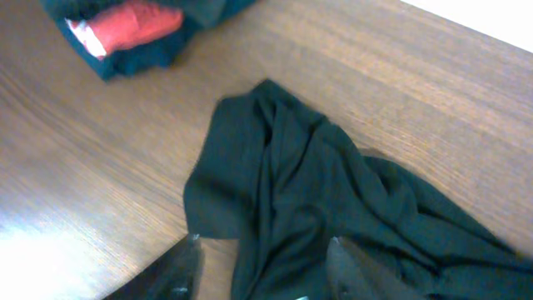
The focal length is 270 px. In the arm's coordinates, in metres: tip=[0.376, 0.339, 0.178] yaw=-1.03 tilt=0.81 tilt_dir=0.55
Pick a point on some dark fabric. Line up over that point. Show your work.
Dark fabric: at (286, 190)
Where the gripper would land: (265, 253)
Offset right in the image: about 0.020 m
Offset up in the image: about 0.063 m
Image right, in the arm's axes = (cos(yaw), sin(yaw)) = (cos(-1.03), sin(-1.03)) = (0.515, -0.857)
Image up, in the arm's axes = (-sin(yaw), cos(yaw)) = (0.857, 0.515)
Move = offset right * image right + offset up * image up = 0.020 * (0.515, -0.857) + 0.063 * (0.857, 0.515) = (0.064, 0.015) m
Goal = tip + move = (0.376, 0.339) + (0.064, 0.015) = (0.440, 0.354) m
Length of the move = sqrt(0.064^2 + 0.015^2) = 0.066 m
Lined up already (within 0.02 m)? 0.066 >= 0.02, so no
